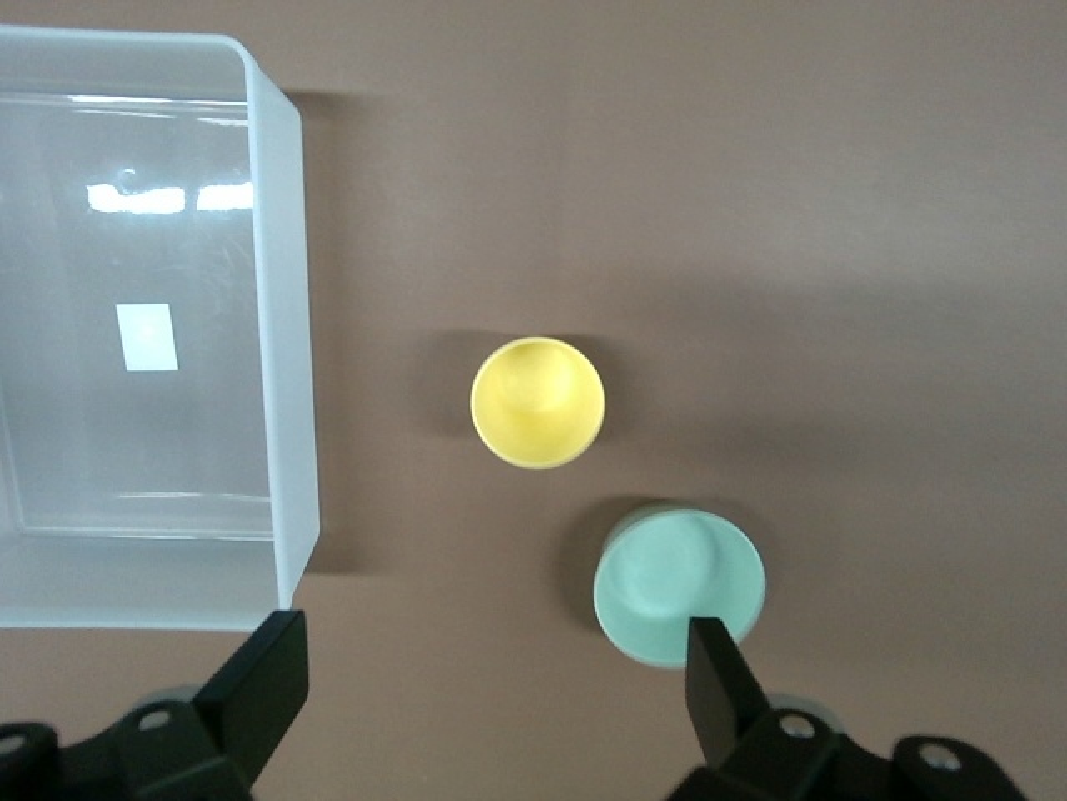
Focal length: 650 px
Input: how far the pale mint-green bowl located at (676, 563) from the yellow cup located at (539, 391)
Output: 16.9cm
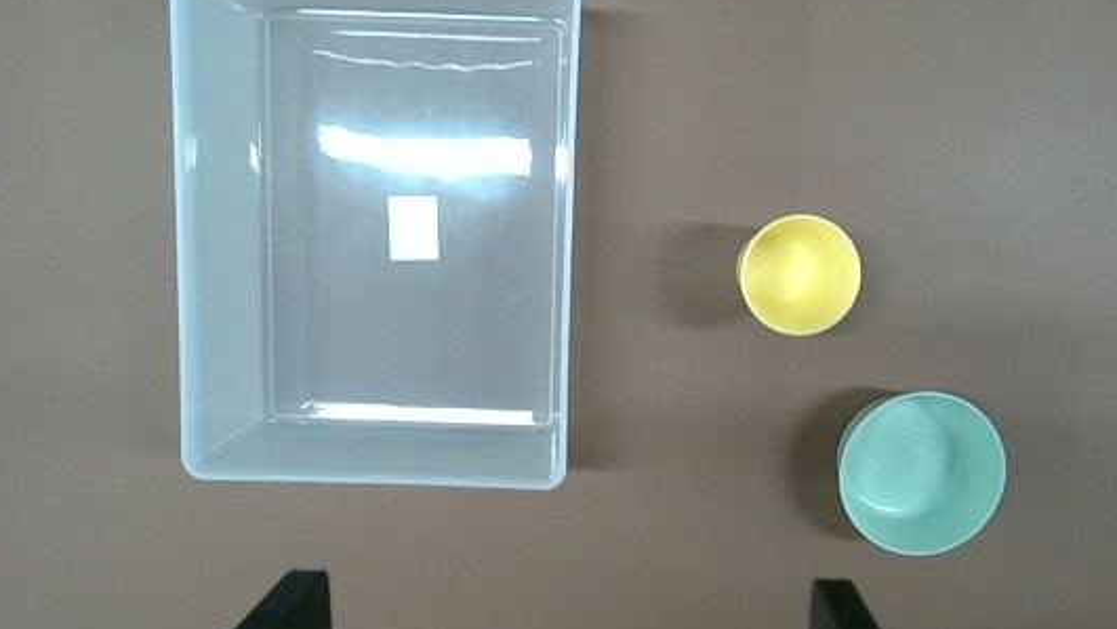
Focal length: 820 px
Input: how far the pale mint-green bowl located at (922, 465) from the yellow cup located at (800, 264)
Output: 18.3cm
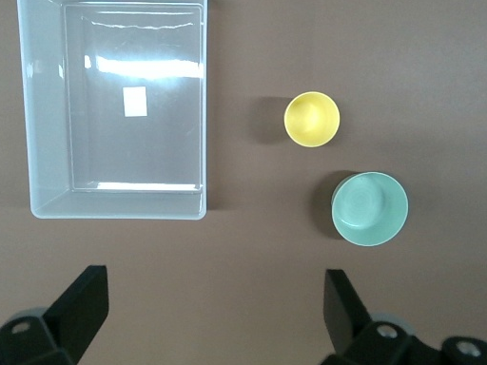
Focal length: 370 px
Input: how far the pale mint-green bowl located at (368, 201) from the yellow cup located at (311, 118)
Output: 17.0cm
